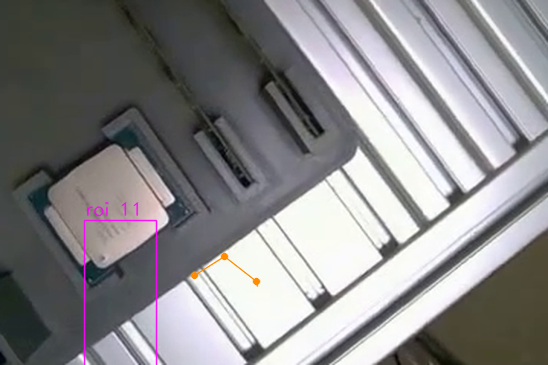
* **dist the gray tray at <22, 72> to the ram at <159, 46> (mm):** 62
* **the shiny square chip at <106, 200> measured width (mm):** 43
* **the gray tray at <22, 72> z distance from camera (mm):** 267
